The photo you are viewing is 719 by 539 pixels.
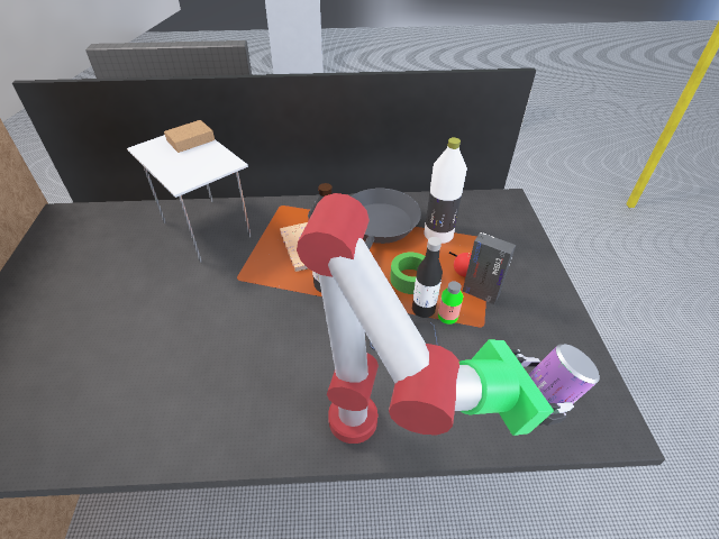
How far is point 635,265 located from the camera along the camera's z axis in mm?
2513

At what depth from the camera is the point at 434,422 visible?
572 mm

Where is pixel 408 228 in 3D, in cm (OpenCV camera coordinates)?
(14.9, -12.5, 143.7)

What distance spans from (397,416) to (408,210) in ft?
3.21

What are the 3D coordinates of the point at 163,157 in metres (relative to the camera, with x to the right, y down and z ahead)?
(-0.522, -0.298, 1.245)

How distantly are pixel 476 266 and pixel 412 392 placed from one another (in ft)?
2.23

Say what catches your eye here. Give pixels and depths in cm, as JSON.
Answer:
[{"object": "box", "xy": [189, 136], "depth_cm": 126.4}, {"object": "pan", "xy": [388, 215], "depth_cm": 148.2}, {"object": "bottle", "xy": [445, 193], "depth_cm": 127.2}]

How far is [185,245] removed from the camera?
4.527 feet

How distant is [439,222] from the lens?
4.407ft

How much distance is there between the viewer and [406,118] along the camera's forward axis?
1.57 meters

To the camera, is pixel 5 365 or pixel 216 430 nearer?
pixel 216 430

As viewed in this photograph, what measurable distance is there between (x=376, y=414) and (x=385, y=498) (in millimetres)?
861

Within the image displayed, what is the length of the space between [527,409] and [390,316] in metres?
0.23

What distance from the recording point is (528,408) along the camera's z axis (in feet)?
2.08

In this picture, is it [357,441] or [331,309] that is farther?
[357,441]

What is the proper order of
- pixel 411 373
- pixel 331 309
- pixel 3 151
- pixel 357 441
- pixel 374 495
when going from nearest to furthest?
pixel 411 373
pixel 331 309
pixel 357 441
pixel 3 151
pixel 374 495

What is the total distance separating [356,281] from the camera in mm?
598

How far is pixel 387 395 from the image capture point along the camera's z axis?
1.04 metres
